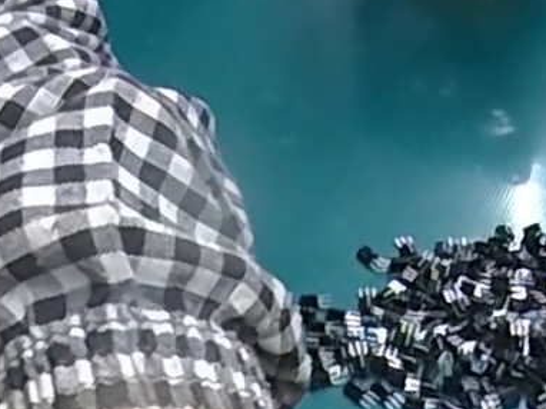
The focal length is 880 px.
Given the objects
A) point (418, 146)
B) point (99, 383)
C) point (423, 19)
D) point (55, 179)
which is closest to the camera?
point (99, 383)

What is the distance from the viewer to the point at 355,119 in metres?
0.554

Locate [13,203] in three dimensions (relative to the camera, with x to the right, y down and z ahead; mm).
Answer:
(-53, 0, 179)

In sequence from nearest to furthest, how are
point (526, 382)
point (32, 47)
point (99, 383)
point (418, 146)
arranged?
point (99, 383), point (32, 47), point (526, 382), point (418, 146)

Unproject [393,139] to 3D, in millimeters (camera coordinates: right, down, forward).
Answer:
(77, -41, 560)

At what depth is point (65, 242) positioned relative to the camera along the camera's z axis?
16.9 cm

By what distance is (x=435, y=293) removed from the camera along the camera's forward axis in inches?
12.84

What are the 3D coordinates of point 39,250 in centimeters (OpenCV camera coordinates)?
(-4.5, 0.9, 17.1)

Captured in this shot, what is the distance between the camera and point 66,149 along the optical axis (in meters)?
0.188

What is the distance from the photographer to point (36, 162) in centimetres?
18.7

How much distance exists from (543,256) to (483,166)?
201 millimetres

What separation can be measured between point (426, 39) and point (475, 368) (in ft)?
0.822

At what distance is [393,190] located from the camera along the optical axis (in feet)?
1.907

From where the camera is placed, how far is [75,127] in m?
0.194

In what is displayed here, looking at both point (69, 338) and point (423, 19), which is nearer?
point (69, 338)

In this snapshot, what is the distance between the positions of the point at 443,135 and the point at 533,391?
0.262m

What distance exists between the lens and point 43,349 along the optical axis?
0.169 m

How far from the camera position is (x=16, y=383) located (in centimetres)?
16.8

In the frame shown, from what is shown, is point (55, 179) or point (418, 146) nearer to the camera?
point (55, 179)

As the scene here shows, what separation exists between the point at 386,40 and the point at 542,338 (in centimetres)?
25.2

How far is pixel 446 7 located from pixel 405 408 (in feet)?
0.879
